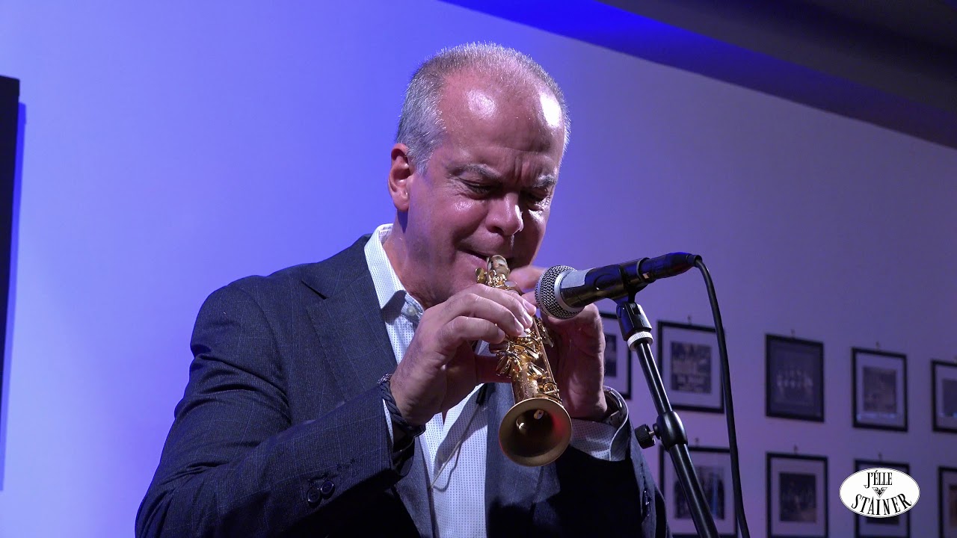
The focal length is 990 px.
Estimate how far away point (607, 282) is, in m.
1.637
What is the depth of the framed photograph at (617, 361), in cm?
401.6
